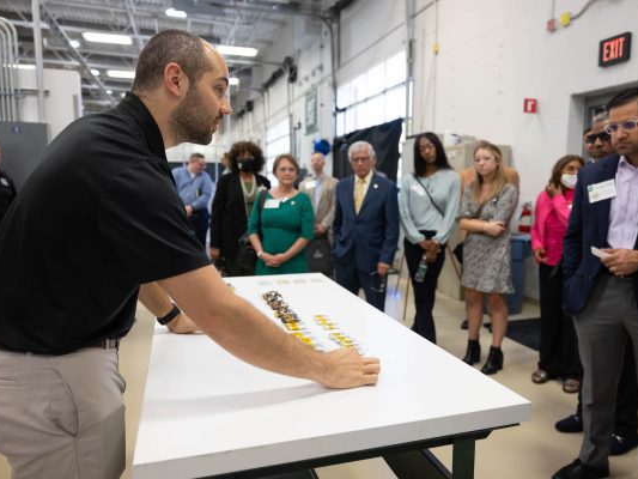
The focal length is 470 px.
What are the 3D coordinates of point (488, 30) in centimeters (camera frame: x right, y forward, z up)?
(162, 446, 199)

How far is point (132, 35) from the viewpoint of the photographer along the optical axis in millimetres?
8721

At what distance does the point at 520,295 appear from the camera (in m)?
4.08

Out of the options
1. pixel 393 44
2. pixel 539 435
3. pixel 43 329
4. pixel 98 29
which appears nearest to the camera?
pixel 43 329

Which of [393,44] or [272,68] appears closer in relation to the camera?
[393,44]

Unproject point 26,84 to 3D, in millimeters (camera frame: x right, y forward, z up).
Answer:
(-2769, 4508, 1469)

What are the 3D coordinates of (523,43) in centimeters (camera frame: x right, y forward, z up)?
(177, 405, 169)

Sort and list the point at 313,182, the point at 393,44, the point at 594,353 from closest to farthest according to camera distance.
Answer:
the point at 594,353 < the point at 313,182 < the point at 393,44

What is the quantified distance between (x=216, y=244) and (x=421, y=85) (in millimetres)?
3457

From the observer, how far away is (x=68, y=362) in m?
0.92

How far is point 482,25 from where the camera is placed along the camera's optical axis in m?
4.52

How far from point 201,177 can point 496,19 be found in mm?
3171

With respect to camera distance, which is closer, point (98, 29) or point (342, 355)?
point (342, 355)

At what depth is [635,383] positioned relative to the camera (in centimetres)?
198

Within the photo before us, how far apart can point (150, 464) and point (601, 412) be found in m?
1.62

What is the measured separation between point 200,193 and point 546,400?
3490 millimetres

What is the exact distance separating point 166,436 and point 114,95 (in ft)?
48.7

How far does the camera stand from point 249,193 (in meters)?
3.50

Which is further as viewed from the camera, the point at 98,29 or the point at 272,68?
the point at 272,68

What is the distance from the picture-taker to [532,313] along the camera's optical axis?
4025 mm

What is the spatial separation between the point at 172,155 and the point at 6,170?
5.00m

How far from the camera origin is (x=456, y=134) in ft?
15.3

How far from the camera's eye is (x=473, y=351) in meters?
2.89
